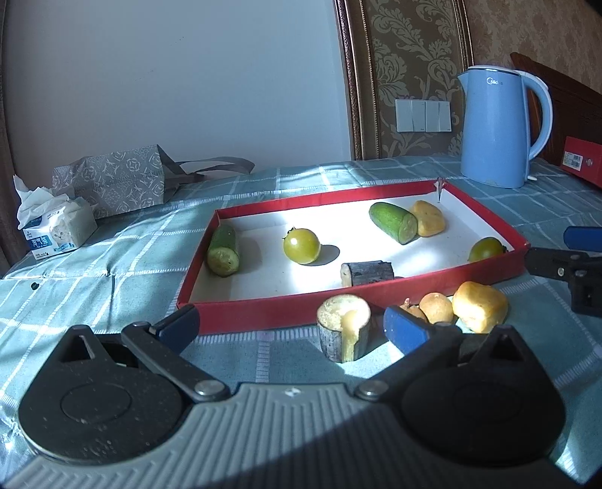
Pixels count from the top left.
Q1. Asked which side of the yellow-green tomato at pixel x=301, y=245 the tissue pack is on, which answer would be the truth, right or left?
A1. left

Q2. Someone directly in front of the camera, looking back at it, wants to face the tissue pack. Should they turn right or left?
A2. right

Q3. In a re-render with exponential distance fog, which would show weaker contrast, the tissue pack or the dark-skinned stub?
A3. the tissue pack

